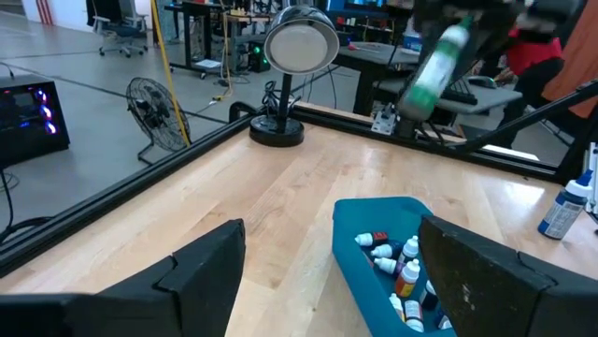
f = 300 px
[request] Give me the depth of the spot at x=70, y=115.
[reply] 242.5 cm.
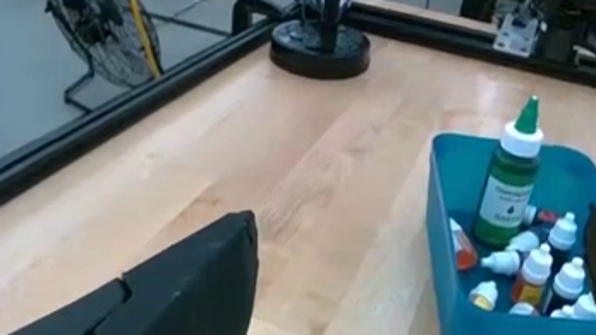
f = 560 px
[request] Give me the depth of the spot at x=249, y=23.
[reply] 78.4 cm.
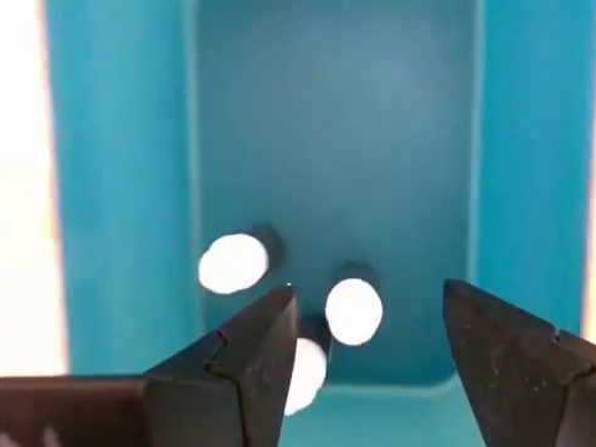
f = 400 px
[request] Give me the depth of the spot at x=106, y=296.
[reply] 17.4 cm.
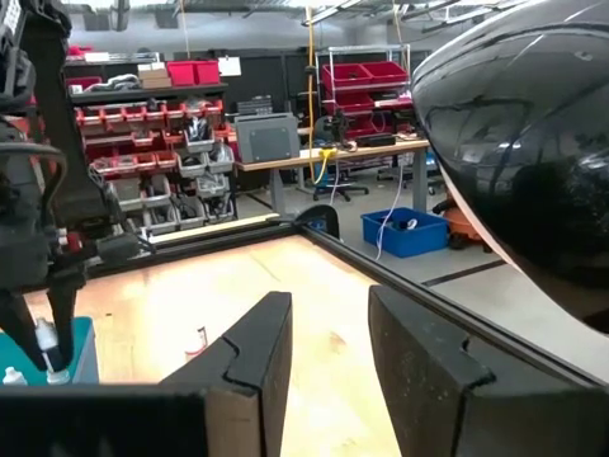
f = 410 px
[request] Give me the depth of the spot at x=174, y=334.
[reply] 48.0 cm.
